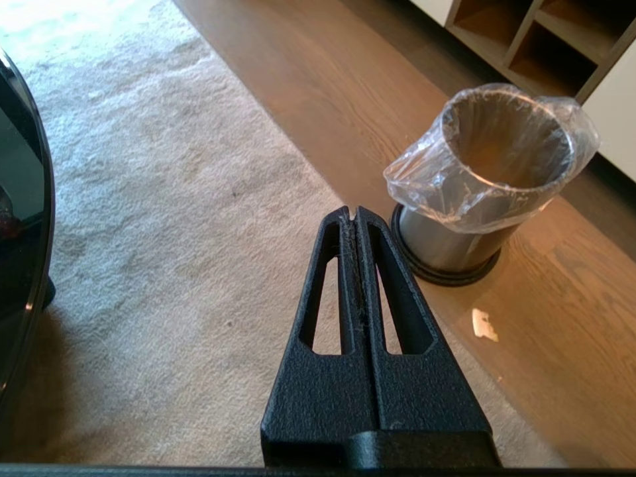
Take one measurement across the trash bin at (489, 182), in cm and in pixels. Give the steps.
True span ≈ 18.8 cm
Edges: (431, 127), (528, 218)
Span in pixels = √((528 - 431)² + (218 - 127)²) = 133 px
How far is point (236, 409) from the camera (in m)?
0.725
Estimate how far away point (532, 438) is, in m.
0.729
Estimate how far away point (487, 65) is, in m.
1.196
